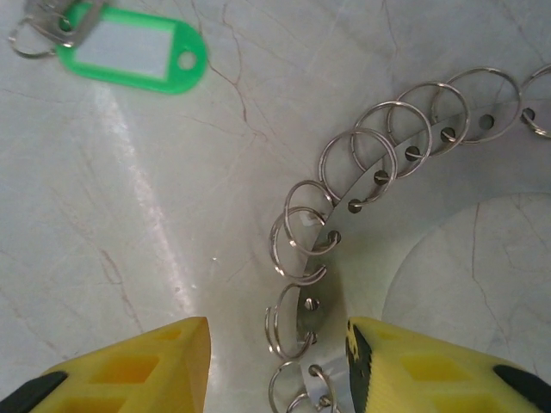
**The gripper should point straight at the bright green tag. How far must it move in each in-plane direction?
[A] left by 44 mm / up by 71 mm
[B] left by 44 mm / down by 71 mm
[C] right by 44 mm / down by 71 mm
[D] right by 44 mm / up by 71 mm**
A

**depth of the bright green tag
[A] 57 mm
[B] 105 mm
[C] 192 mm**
B

